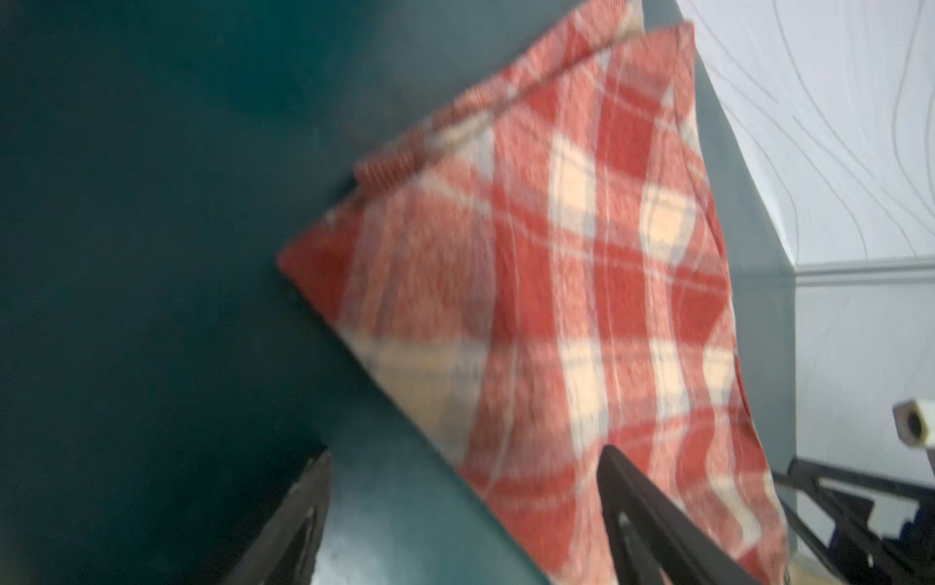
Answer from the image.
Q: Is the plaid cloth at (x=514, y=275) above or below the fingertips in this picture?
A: The plaid cloth at (x=514, y=275) appears above the fingertips in the picture.
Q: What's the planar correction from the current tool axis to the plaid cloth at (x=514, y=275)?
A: Shift 2.1 centimeters to the right and 3.4 centimeters up.
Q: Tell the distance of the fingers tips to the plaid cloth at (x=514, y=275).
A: 6.5 centimeters in a straight line.
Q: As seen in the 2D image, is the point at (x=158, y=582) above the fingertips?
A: No.
